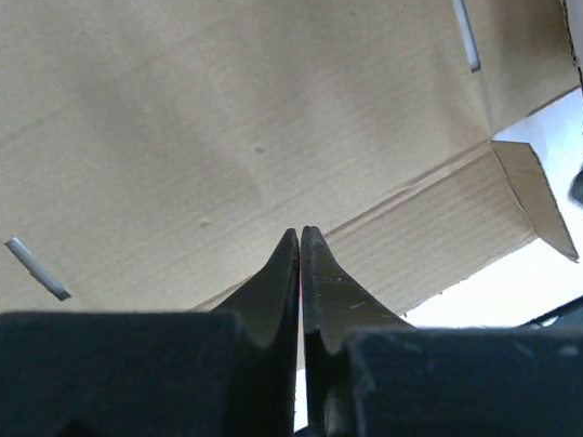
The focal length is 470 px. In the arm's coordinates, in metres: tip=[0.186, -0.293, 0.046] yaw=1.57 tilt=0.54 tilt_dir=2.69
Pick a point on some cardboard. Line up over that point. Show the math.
Cardboard: at (175, 88)
Going straight down, the gripper lands at: (281, 195)
Gap right in the picture: about -0.035 m
Gap up in the picture: about 0.044 m
Picture right, in the arm's axes = (cos(yaw), sin(yaw)) = (cos(1.57), sin(1.57)) = (0.001, 1.000)
Picture up, in the arm's axes = (-sin(yaw), cos(yaw)) = (-1.000, 0.001)
Move = gap right * picture right + gap up * picture up = -0.035 * (0.001, 1.000) + 0.044 * (-1.000, 0.001) = (-0.044, -0.035) m
Goal = tip + move = (0.186, -0.293) + (-0.044, -0.035) = (0.142, -0.328) m
Length of the move = sqrt((-0.044)^2 + (-0.035)^2) = 0.056 m
Lined up to begin with (within 0.02 m)? 0.056 >= 0.02, so no
